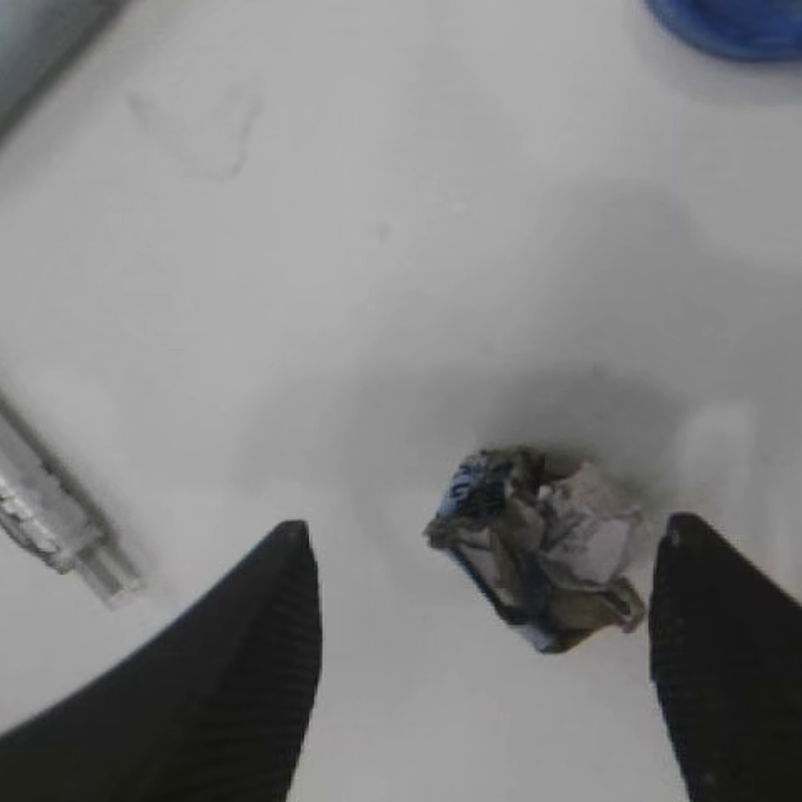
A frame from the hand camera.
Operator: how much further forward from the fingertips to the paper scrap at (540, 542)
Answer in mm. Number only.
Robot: 6
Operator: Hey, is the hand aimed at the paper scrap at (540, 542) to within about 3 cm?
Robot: yes
